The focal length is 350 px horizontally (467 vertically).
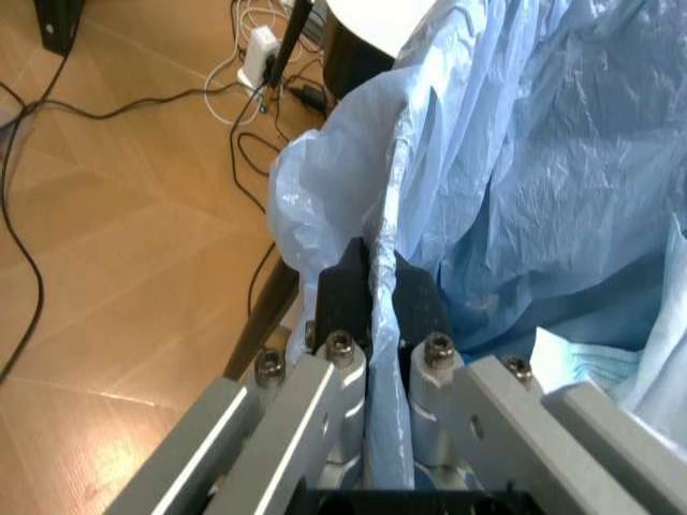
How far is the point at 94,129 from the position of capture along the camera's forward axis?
0.92 meters

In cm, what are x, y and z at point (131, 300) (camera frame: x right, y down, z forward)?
(-49.6, 6.9, 81.2)

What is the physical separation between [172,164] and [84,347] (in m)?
0.43

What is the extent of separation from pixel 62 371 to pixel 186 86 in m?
0.72

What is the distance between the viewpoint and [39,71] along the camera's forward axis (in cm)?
91.5

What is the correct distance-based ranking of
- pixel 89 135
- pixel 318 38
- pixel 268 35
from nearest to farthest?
pixel 89 135, pixel 268 35, pixel 318 38

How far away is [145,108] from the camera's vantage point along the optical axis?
101.2 centimetres

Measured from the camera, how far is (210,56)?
1199 mm

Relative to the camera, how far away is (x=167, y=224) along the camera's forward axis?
3.006ft

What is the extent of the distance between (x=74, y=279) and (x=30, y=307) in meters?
0.09

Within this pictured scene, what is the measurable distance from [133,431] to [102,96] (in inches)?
27.78

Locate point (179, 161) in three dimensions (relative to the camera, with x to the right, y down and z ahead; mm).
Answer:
(-469, -217, 997)

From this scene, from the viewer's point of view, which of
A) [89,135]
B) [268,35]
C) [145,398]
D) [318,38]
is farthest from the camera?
[318,38]

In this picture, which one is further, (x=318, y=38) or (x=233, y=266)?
(x=318, y=38)

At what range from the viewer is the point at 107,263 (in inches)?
32.22

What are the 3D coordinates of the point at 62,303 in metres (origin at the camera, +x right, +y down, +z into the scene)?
(-0.610, 0.067, 0.750)

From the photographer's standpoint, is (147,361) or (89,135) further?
(89,135)

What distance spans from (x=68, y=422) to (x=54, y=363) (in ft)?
0.32

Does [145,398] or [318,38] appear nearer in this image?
[145,398]

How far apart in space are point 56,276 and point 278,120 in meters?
0.73

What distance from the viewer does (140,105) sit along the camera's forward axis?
1.01 metres

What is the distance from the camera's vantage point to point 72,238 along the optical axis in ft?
2.64

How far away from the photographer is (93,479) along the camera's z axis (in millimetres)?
667
